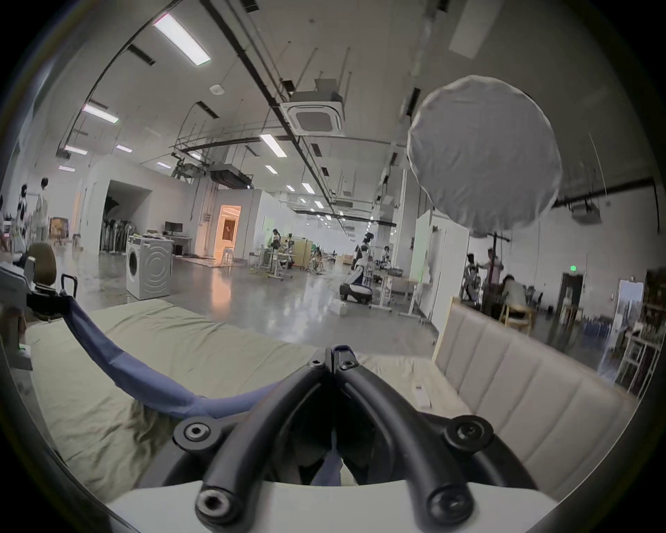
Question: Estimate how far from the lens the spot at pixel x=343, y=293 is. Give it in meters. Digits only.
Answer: 4.16

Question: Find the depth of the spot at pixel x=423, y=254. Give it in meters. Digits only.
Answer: 3.68

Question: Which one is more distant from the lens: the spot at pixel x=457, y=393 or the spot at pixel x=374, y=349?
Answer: spot at pixel x=374, y=349

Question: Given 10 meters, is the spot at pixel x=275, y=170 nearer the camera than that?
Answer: yes

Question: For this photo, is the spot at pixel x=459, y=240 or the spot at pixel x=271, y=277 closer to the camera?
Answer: spot at pixel x=459, y=240

